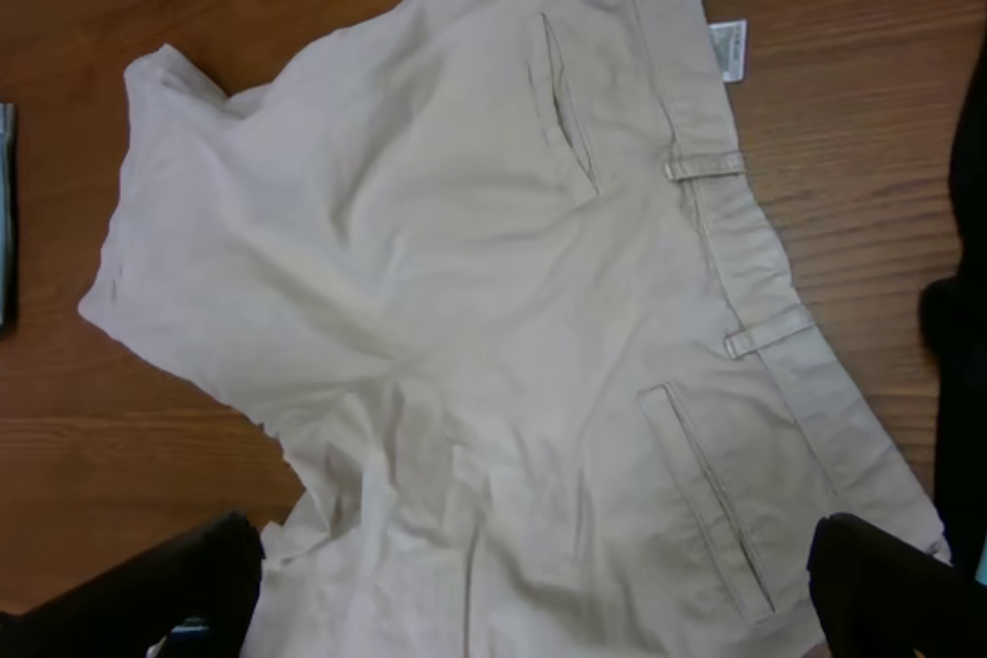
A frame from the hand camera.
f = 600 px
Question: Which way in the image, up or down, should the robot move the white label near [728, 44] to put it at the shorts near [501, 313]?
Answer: down

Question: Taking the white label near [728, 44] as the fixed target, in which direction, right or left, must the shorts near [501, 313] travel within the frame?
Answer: right

